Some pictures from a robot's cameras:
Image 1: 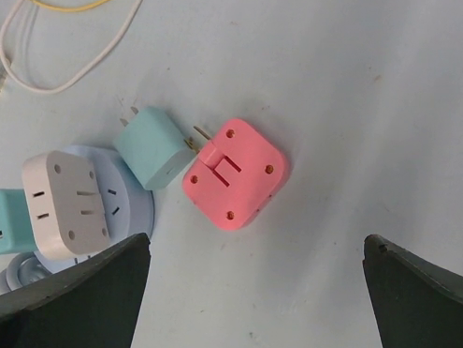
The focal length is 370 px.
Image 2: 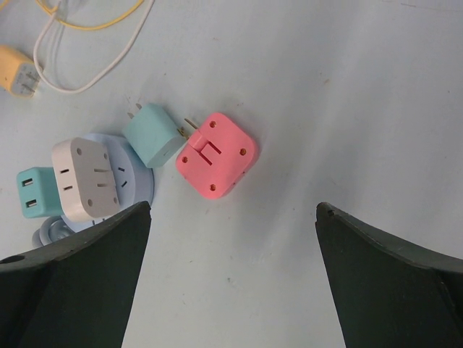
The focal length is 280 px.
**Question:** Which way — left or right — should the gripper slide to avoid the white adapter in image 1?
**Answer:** Right.

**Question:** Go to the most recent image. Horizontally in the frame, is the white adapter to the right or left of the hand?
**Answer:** Left.

